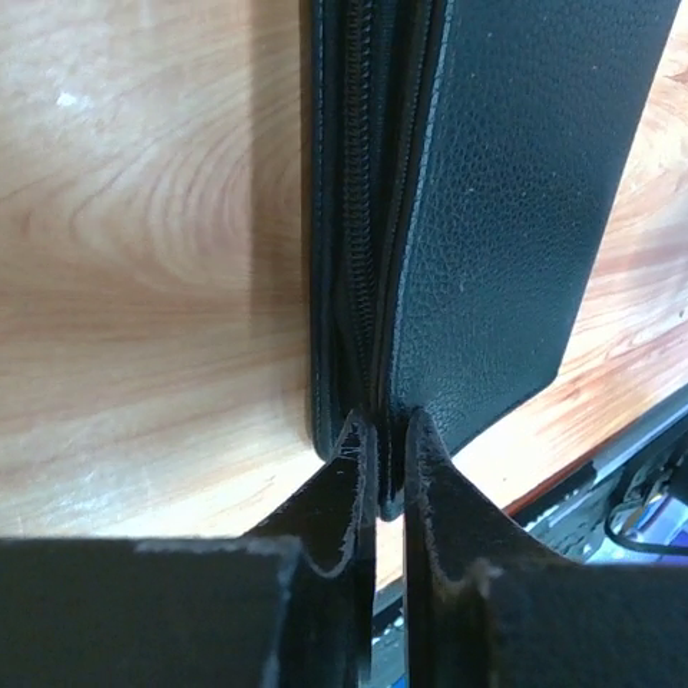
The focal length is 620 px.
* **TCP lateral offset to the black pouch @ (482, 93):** 0.019 m right
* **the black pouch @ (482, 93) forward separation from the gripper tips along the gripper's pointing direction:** 0.043 m
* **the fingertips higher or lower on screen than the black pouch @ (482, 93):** lower
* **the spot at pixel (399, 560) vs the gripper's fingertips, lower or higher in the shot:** lower
